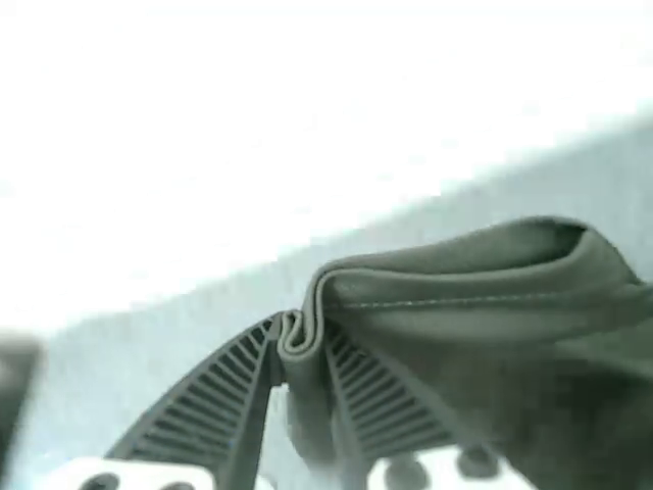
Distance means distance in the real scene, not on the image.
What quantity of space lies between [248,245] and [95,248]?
0.190m

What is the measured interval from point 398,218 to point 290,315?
42.6 cm

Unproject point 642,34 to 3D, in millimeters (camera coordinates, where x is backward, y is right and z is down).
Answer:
(-432, 300, -200)

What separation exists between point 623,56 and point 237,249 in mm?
467

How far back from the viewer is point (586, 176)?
18.94 inches

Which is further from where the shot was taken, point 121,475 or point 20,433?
point 20,433

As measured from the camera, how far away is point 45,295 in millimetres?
640

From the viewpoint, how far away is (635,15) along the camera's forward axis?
42.5 centimetres

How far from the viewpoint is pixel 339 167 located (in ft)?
1.684

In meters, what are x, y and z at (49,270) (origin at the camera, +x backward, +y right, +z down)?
(-0.603, -0.358, 0.031)

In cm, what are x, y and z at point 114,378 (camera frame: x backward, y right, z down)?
(-54.6, -24.7, 15.6)

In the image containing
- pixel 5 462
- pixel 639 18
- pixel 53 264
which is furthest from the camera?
pixel 53 264

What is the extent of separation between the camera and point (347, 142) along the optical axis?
0.487 metres

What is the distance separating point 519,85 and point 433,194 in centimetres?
14.2

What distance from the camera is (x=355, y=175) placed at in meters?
0.523

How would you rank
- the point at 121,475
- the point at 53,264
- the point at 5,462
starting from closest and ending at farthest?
the point at 121,475 → the point at 5,462 → the point at 53,264

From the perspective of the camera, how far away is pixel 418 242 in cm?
50.5

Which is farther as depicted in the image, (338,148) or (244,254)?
(244,254)

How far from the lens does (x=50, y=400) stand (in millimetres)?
561

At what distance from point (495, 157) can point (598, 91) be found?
0.382 ft

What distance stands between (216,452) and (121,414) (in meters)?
0.494

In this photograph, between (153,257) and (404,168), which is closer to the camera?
(404,168)

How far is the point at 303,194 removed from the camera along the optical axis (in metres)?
0.538
